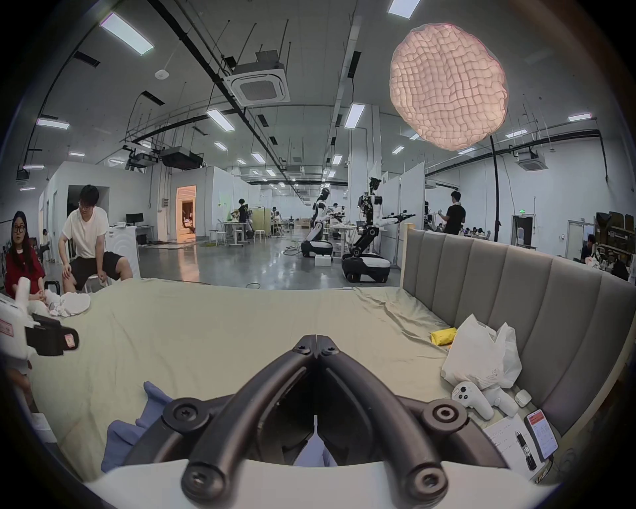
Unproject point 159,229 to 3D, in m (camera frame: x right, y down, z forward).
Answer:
(-5.743, -0.917, 5.169)

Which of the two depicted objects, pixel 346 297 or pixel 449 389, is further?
pixel 346 297

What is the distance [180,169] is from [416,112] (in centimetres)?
795.0

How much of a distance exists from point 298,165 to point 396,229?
512.6 cm

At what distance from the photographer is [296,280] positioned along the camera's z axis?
2653 mm

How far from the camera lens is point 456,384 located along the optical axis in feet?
1.01

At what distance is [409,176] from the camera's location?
2.63m

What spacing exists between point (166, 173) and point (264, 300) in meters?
7.72

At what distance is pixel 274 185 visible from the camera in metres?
6.54

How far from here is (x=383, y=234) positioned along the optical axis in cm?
399.4

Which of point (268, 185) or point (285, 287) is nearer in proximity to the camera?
point (285, 287)

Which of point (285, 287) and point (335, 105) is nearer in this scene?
point (285, 287)

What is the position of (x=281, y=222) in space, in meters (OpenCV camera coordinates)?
(-1.299, -1.121, 6.443)

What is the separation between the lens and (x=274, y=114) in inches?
200.43

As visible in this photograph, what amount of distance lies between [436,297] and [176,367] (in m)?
0.96

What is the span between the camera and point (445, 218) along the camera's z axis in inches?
132.50

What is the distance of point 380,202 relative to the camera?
231.8 cm
